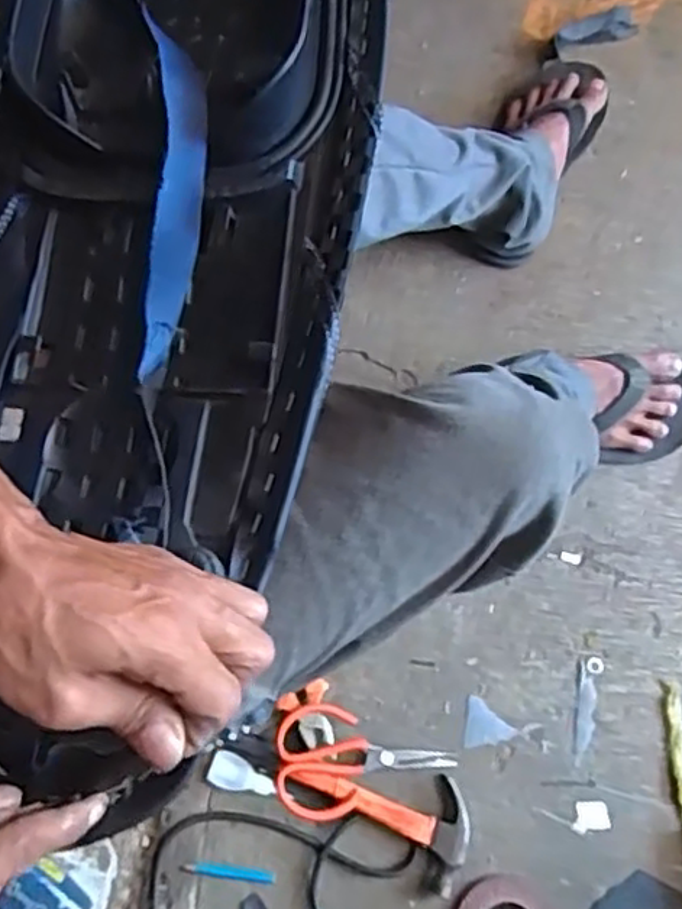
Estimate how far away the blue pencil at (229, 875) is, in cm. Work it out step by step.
Opposite edges: (186, 866), (274, 879)
Real span across the line of sight ≈ 8.4 cm
Span in the image = sqrt((274 - 186)^2 + (879 - 866)^2) = 89 px
Focal length ≈ 840 px
Depth = focal length * real span / span in the image = 840 * 8.4 / 89 = 79.3 cm
